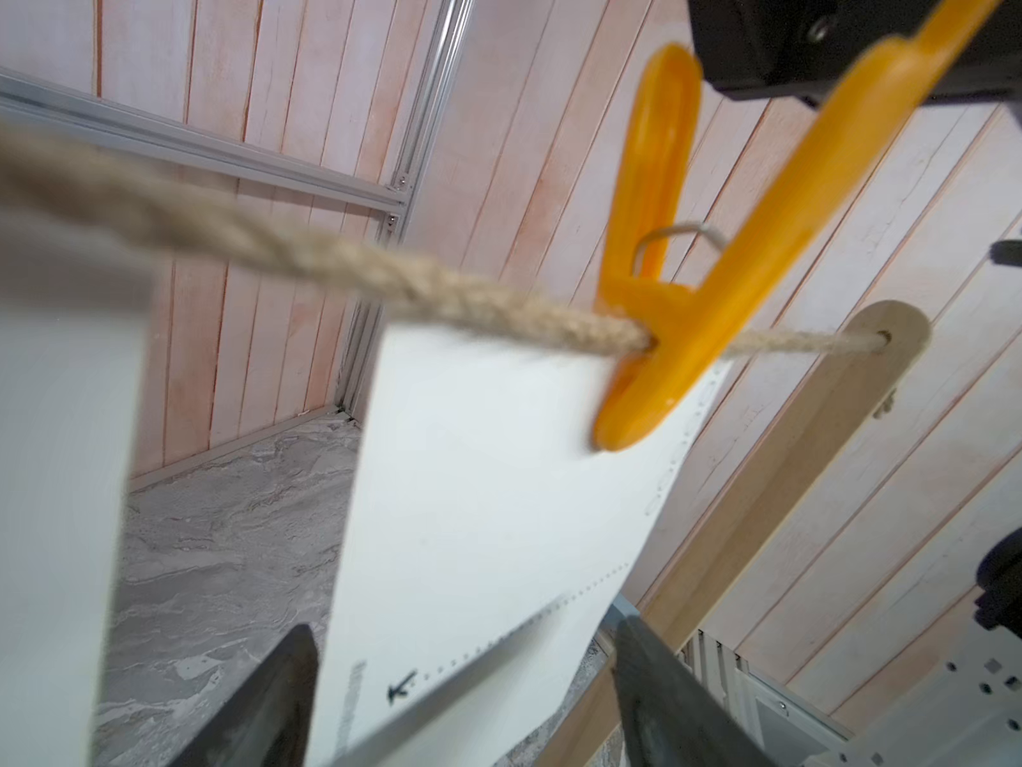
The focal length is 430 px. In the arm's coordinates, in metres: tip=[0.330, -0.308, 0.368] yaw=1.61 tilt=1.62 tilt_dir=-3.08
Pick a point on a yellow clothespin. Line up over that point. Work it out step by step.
Yellow clothespin: pixel (693, 299)
Going straight down, the gripper lands at: (467, 635)
Error right in the picture ~ 0.008 m
Error up in the picture ~ -0.004 m
Picture right, in the arm's axes = (cos(yaw), sin(yaw)) = (cos(1.61), sin(1.61)) = (-0.039, 0.999)
Picture up, in the arm's axes = (-sin(yaw), cos(yaw)) = (-0.999, -0.039)
Move = error right * picture right + error up * picture up = 0.008 * (-0.039, 0.999) + (-0.004) * (-0.999, -0.039) = (0.004, 0.008) m
Goal = tip + move = (0.330, -0.308) + (0.004, 0.008) = (0.334, -0.300) m
Distance to move = sqrt(0.004**2 + 0.008**2) = 0.009 m
Already lined up (within 0.02 m)? 0.009 < 0.02, so yes
